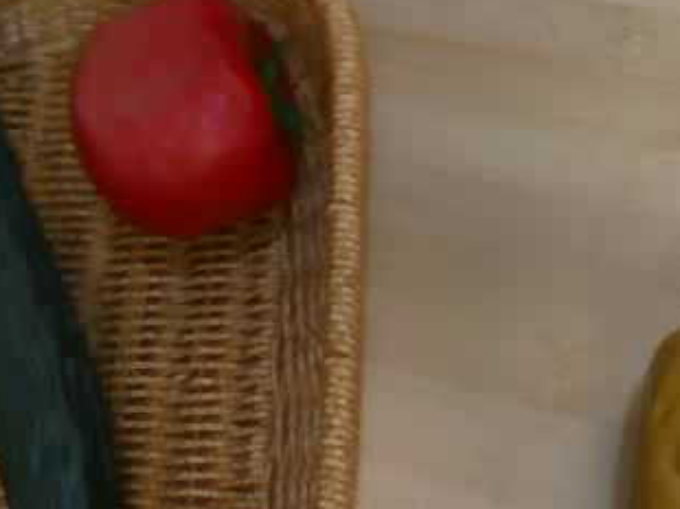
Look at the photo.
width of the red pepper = 67 mm.
